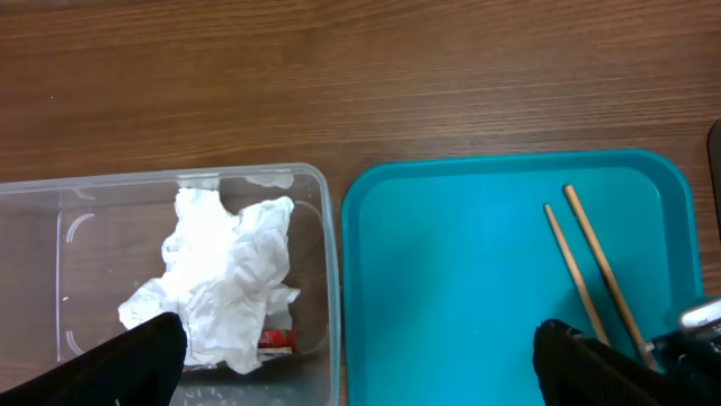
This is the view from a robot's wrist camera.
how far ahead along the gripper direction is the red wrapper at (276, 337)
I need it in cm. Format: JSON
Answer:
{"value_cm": 15.9}
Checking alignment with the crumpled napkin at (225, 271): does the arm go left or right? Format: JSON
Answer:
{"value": "left"}
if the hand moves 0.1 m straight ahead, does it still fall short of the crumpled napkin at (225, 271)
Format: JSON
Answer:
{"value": true}
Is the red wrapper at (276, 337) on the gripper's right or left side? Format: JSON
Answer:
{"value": "left"}
